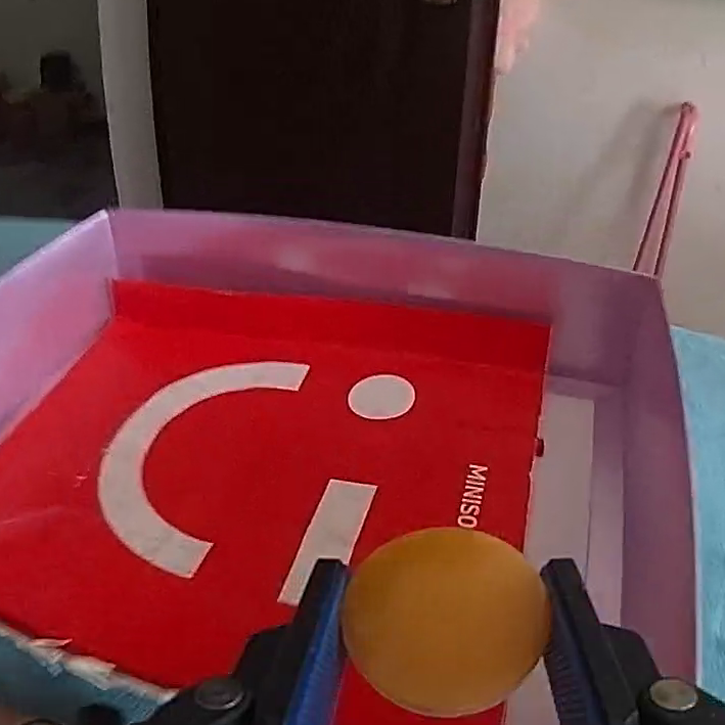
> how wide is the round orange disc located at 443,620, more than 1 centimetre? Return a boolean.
true
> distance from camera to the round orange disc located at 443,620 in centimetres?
10.4
